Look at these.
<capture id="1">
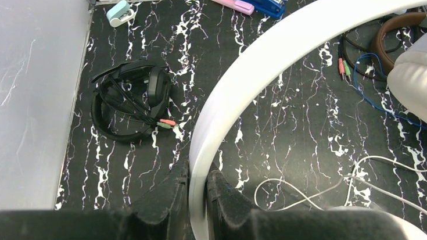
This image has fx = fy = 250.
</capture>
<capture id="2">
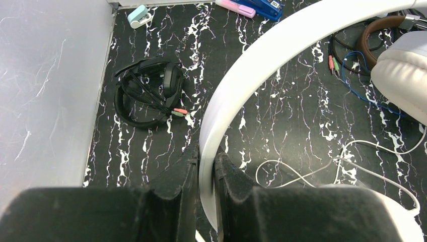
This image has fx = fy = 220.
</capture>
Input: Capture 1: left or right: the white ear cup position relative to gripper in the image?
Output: Right
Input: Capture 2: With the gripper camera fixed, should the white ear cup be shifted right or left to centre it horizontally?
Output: Left
